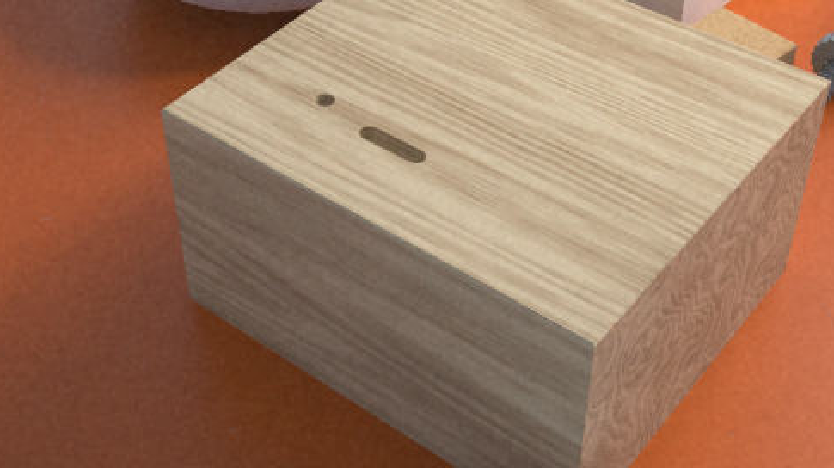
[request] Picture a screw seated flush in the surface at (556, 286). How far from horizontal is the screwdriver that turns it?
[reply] 90 deg
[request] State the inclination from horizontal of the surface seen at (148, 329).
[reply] 0 deg
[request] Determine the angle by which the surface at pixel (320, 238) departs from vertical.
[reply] 0 deg
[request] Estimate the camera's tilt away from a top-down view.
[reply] 46 deg
